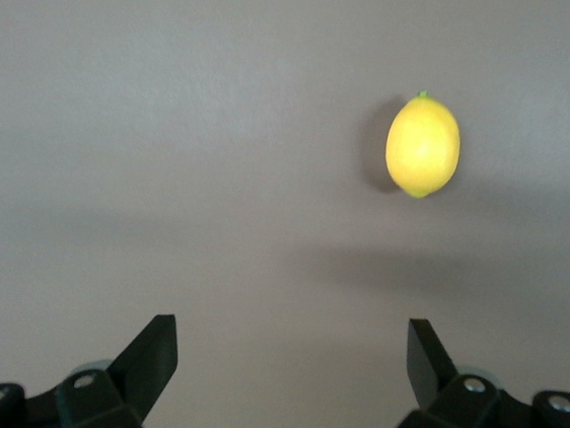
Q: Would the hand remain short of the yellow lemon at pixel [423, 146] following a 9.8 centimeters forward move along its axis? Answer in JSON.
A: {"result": true}
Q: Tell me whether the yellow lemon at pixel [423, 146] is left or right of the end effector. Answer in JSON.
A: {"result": "right"}
